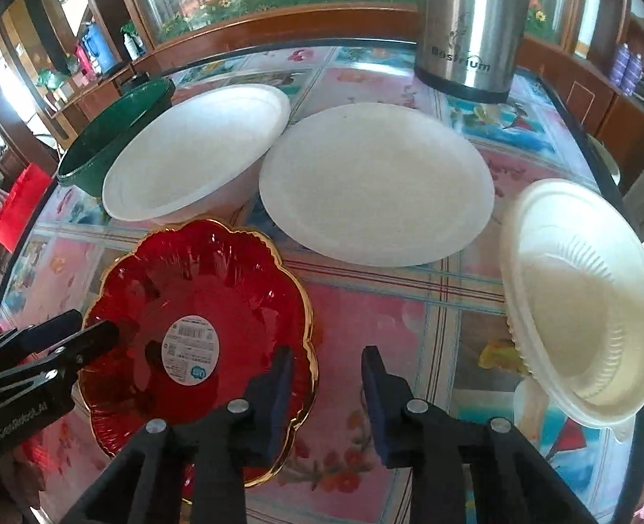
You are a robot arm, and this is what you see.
The camera sees pixel [100, 207] at a depth of 24.1 centimeters.
The camera sees pixel [383, 518] at a depth of 9.5 centimeters.
From where the picture was taken, pixel [160, 401] is about 13.6 centimeters away.
The scene depth at pixel [191, 458] is 6.0 centimeters.
The distance separating pixel [191, 458] and pixel [311, 211] is roughly 13.0 centimeters.
The estimated distance from pixel [160, 401] to pixel [236, 385] is 5.6 centimeters.
The estimated depth of pixel [311, 211] from the camera is 15.3 centimeters.
